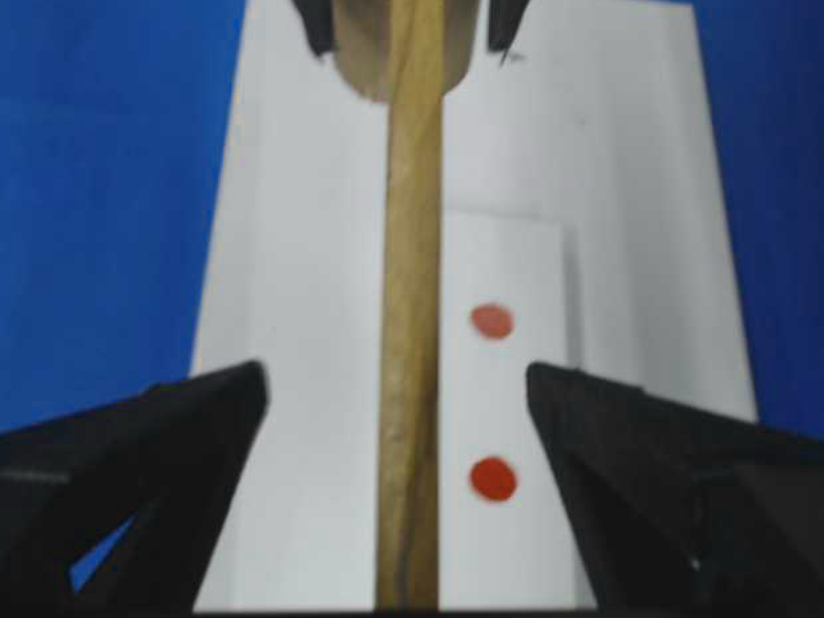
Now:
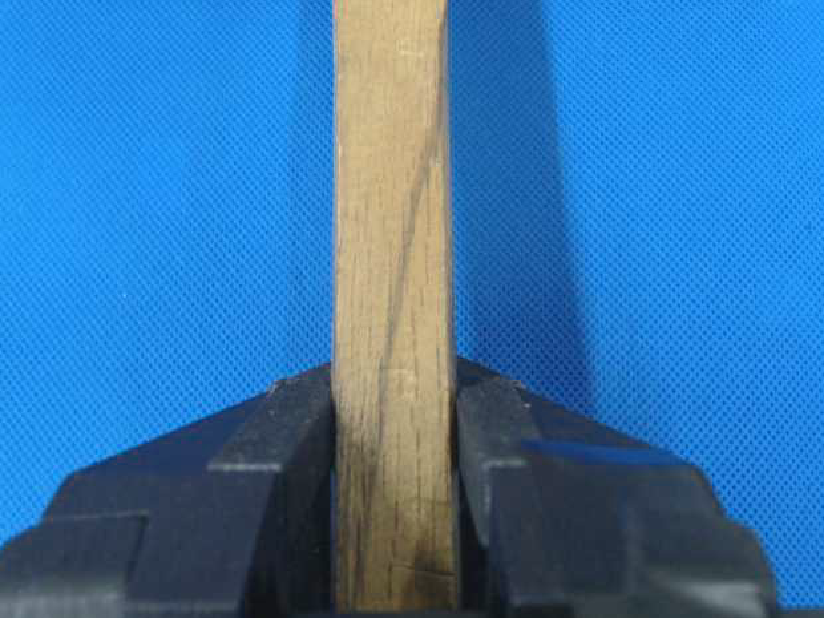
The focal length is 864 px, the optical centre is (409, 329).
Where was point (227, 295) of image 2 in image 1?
out of view
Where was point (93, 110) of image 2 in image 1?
out of view
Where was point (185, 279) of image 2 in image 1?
out of view
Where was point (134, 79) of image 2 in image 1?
out of view
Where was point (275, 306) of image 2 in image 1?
out of view
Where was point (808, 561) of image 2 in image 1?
out of view
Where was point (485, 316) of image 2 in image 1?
out of view
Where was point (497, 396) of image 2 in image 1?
on the gripper
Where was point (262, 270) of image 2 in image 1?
out of view
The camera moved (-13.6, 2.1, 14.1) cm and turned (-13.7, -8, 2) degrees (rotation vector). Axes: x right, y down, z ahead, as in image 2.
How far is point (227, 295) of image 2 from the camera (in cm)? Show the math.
Same point in image 1: out of view, so can't triangulate
Depth by eye: about 16.2 cm
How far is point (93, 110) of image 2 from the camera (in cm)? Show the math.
Same point in image 1: out of view, so can't triangulate
Depth by eye: about 17.1 cm
